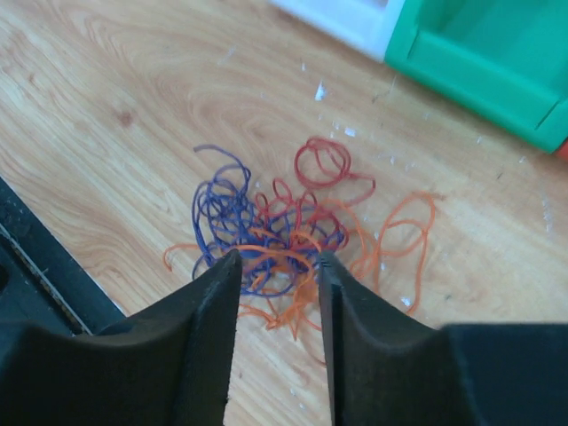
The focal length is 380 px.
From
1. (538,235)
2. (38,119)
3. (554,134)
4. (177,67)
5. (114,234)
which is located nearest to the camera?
(554,134)

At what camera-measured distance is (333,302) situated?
0.320 feet

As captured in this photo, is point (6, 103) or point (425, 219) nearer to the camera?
point (425, 219)

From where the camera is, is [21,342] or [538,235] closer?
[21,342]

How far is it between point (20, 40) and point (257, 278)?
14.51 inches

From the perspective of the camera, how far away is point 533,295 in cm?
22.3

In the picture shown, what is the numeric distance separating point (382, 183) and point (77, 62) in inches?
12.45

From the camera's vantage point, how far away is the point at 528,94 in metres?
0.210

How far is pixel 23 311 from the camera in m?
0.316

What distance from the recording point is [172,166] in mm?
314

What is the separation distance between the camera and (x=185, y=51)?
0.342 m

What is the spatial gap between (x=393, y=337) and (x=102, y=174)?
1.053 feet

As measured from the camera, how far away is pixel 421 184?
0.843 ft

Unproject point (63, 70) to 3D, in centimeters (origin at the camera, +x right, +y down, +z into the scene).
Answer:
(-21.5, -13.9, 37.6)

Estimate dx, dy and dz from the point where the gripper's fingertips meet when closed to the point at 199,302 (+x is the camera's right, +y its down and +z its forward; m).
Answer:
(-0.019, 0.003, -0.057)

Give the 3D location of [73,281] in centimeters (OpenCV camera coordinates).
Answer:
(-17.3, 5.6, 31.8)

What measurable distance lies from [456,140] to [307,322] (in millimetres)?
160

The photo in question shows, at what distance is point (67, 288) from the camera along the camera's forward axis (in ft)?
1.046

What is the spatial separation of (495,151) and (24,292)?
1.244ft

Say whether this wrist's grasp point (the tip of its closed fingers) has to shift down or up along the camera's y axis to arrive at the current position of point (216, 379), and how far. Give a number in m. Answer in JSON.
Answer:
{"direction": "down", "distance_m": 0.026}

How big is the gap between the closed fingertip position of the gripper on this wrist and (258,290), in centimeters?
12.5

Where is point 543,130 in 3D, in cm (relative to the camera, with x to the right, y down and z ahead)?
(14.8, -4.7, 21.1)

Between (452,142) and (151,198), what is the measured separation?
0.232m

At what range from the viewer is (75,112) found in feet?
1.173

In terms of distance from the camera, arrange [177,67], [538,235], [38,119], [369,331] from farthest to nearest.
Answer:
1. [38,119]
2. [177,67]
3. [538,235]
4. [369,331]

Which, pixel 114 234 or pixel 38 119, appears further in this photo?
pixel 38 119

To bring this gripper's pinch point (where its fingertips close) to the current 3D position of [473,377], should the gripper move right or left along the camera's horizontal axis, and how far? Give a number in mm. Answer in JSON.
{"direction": "right", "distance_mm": 16}
